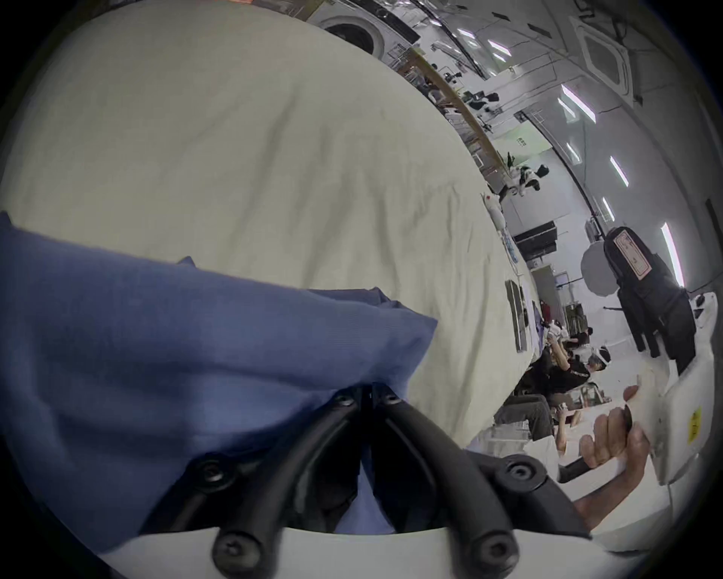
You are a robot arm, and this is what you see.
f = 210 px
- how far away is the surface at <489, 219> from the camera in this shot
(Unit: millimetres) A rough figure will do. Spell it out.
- Five hundred millimetres
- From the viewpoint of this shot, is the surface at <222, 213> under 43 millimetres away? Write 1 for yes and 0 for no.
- 0
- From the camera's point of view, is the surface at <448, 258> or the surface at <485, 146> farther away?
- The surface at <485, 146>
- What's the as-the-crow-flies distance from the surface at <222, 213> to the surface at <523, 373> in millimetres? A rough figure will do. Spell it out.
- Five hundred seventy-eight millimetres
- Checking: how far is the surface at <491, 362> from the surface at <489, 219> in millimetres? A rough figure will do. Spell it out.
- Four hundred sixteen millimetres
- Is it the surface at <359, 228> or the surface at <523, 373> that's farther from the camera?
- The surface at <523, 373>
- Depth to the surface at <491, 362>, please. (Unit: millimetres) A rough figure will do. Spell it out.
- Two hundred fifty-nine millimetres
